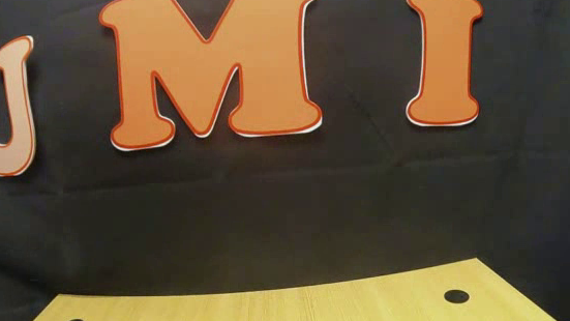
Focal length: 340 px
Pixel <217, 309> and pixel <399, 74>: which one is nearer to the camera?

pixel <399, 74>

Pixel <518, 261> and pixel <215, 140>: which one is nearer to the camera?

pixel <215, 140>

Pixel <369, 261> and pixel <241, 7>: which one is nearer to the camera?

pixel <241, 7>

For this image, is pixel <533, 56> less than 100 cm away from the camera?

yep

